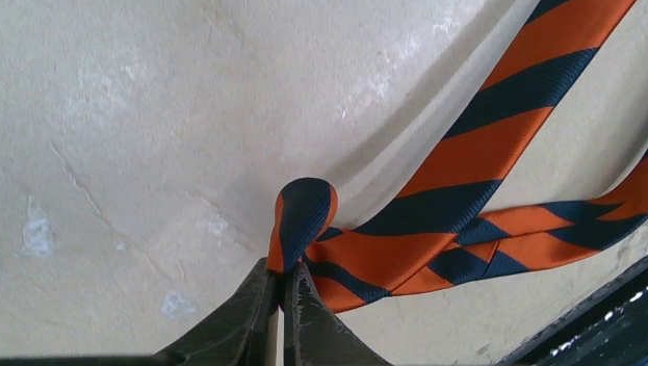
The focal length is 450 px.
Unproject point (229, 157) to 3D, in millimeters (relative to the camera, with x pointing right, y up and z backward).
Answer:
(-41, 11, -194)

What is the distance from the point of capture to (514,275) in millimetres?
261

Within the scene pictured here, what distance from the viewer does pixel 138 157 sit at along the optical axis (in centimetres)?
18.5

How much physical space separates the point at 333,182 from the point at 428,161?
45 mm

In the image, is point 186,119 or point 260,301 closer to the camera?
point 260,301

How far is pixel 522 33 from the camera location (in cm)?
19.8

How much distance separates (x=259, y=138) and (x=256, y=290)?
9.7cm

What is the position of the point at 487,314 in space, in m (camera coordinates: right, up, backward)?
(0.097, -0.078, -0.269)

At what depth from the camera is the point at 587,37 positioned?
0.186 metres

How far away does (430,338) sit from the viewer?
0.267 metres

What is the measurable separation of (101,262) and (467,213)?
0.166m

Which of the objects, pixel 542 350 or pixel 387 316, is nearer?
pixel 387 316

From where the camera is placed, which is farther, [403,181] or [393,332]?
[393,332]

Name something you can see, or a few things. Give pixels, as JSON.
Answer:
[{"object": "tie", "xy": [306, 214]}]

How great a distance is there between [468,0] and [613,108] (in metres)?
0.100

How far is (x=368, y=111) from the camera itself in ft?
0.655

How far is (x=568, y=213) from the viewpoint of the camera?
24.5 cm

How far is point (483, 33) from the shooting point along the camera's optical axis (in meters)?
0.197
